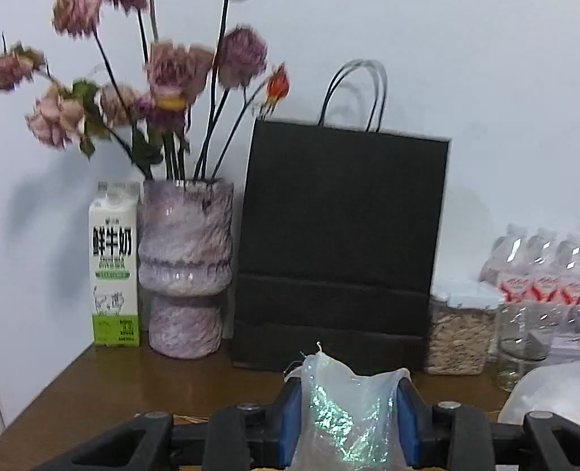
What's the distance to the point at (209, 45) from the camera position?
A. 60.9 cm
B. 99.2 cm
A.

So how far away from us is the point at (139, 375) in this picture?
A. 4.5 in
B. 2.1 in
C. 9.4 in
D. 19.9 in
D.

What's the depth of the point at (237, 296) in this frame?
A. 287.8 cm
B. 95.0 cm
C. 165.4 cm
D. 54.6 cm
D.

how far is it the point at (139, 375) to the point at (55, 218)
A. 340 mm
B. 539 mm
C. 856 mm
A.

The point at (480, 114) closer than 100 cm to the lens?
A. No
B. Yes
B.

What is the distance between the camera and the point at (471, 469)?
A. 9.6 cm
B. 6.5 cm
B.

